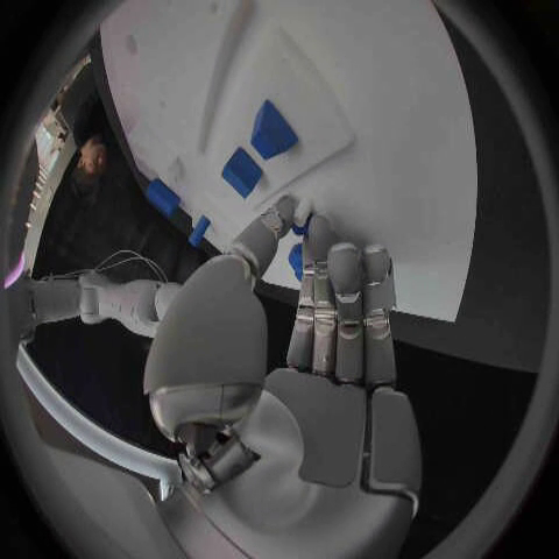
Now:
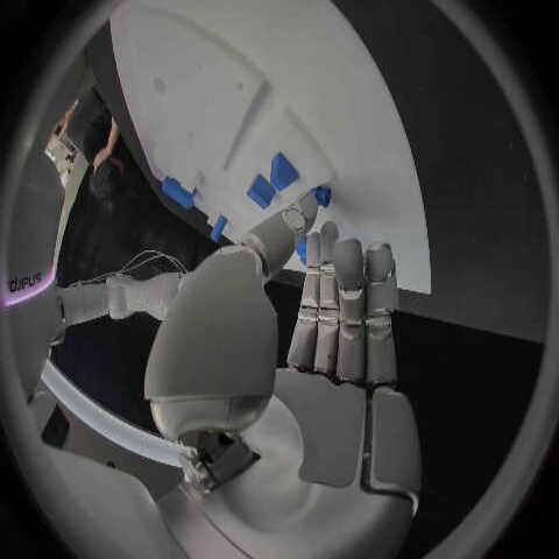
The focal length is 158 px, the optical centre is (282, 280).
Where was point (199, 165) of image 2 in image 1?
[176, 149]
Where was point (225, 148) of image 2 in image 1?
[204, 119]
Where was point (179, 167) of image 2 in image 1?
[156, 152]
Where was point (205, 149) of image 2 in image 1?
[181, 124]
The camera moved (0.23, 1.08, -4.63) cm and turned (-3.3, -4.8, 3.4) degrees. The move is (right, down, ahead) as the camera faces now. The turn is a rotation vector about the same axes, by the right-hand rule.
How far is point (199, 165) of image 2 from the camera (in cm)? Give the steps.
Match in image 1: (176, 149)
Lens distortion: too large to triangulate
Estimated depth ≈ 16.9 cm
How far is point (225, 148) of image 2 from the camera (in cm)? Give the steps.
Match in image 1: (204, 119)
Lens distortion: too large to triangulate
Estimated depth ≈ 12.5 cm
